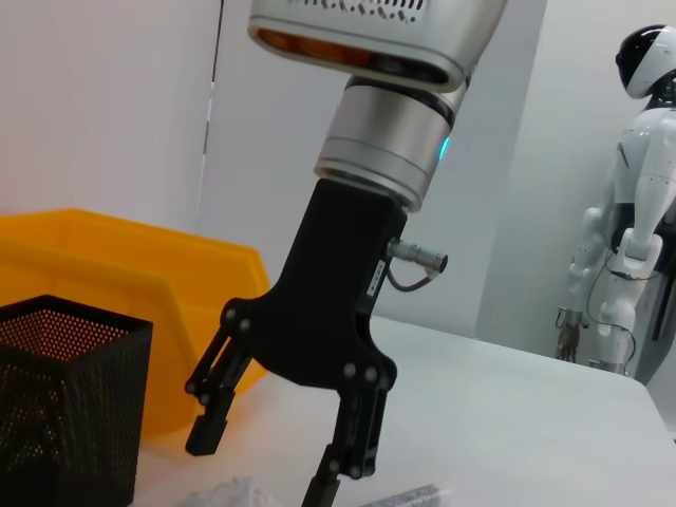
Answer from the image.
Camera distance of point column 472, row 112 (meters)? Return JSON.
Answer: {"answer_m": 0.777}
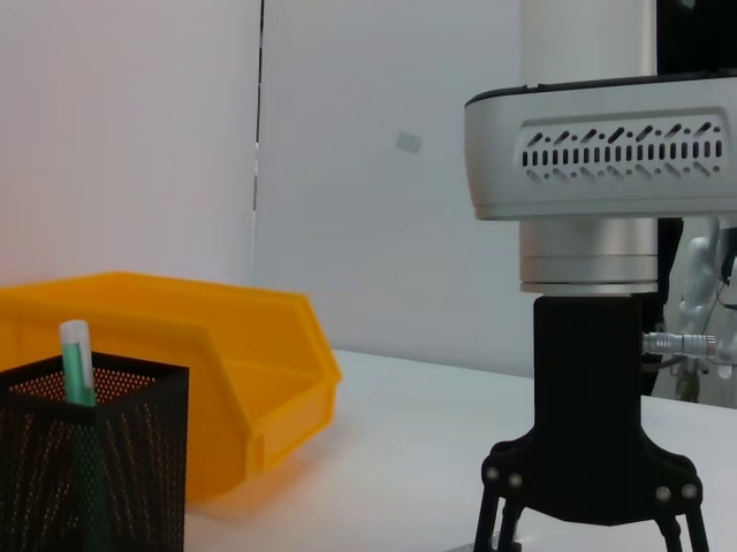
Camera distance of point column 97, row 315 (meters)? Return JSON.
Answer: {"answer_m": 0.440}
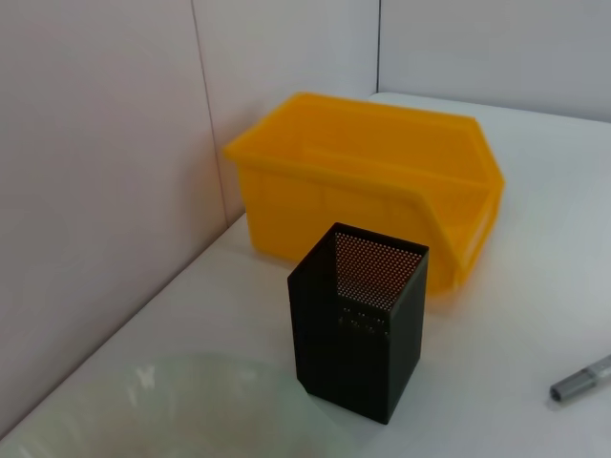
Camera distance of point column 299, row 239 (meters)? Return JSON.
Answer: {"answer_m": 0.530}
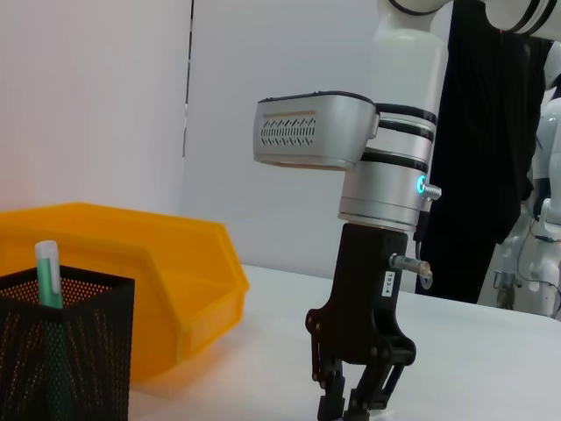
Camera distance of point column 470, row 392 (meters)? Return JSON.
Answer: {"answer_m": 0.477}
